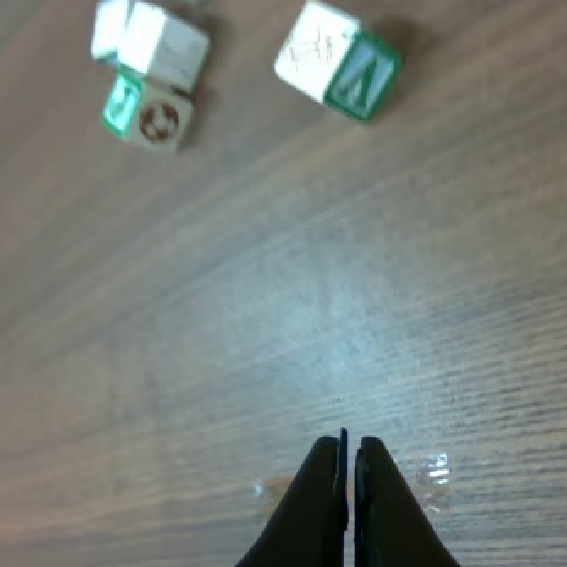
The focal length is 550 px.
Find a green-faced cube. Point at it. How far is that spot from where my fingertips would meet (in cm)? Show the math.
Where the fingertips would meet: at (348, 462), depth ≈ 9.5 cm
Green-faced cube: at (339, 65), depth ≈ 19.2 cm
Forward = object depth - fingertip depth = 19.2 - 9.5 = 9.7 cm
Right of the fingertips ≈ -0.4 cm
Down from the fingertips ≈ -10.3 cm
Distance = √(forward² + right² + down²) = √(9.7² + (-0.4)² + (-10.3)²) = 14.2 cm
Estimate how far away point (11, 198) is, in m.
0.405
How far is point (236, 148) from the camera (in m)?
0.262
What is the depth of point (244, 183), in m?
0.254
